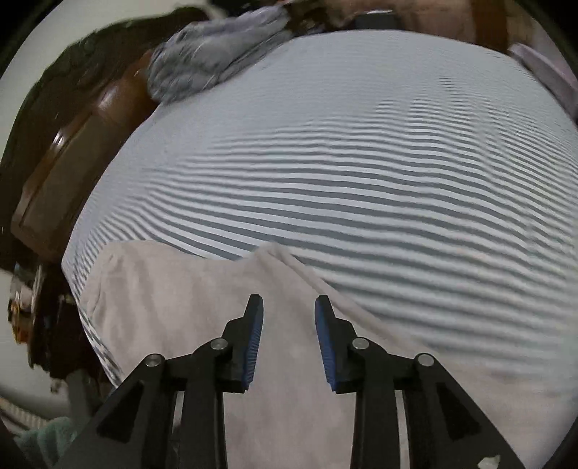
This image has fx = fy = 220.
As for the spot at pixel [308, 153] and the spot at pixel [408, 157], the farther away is the spot at pixel [308, 153].
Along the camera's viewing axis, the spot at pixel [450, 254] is 0.184 m out.
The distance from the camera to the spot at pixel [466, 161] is 0.218 m.
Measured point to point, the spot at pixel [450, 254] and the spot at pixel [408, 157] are 0.145 m apart.
